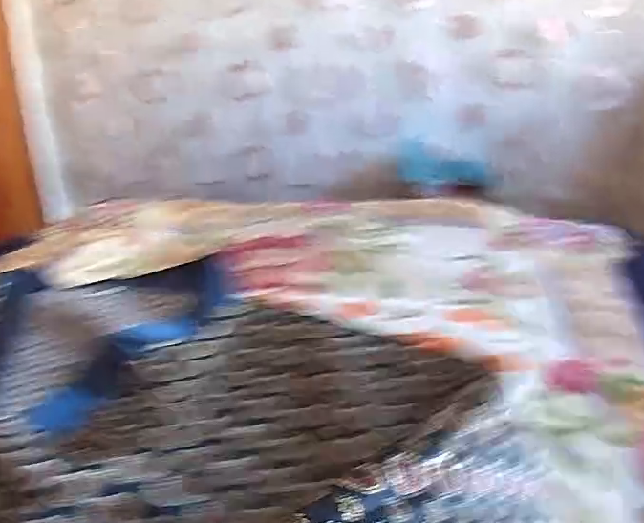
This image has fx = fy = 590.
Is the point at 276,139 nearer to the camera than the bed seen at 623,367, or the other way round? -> The bed seen at 623,367
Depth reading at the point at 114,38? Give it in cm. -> 197cm
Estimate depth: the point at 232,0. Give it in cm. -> 186cm
